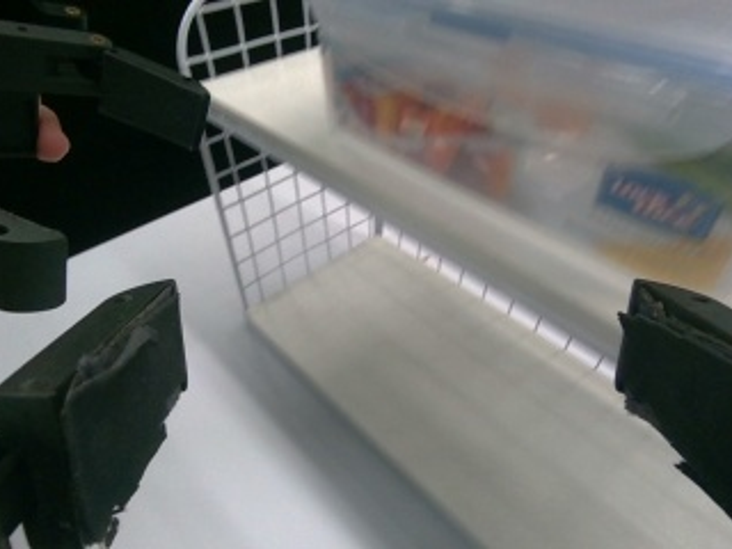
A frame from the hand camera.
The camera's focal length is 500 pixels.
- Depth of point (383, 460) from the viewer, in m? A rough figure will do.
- about 0.33 m
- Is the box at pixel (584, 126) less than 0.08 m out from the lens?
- nope
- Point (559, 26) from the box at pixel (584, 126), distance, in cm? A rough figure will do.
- about 3 cm
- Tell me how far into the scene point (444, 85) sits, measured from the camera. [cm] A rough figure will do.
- about 17 cm
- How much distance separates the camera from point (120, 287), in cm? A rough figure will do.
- about 47 cm
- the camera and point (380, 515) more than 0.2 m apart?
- yep
